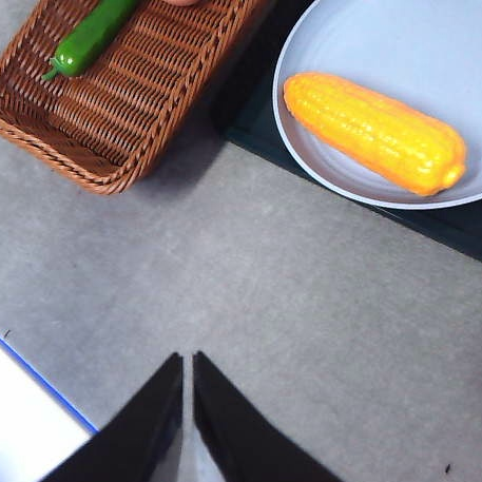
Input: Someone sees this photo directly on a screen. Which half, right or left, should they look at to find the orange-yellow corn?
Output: Right
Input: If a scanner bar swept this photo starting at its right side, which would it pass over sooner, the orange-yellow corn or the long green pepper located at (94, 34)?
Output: The orange-yellow corn
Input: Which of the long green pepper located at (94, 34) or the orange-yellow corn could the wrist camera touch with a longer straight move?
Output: The long green pepper
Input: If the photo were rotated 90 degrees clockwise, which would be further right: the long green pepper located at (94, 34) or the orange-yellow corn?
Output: The long green pepper
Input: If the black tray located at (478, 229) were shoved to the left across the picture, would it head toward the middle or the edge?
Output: The middle
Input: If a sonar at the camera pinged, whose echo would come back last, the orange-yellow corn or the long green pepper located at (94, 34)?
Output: The long green pepper
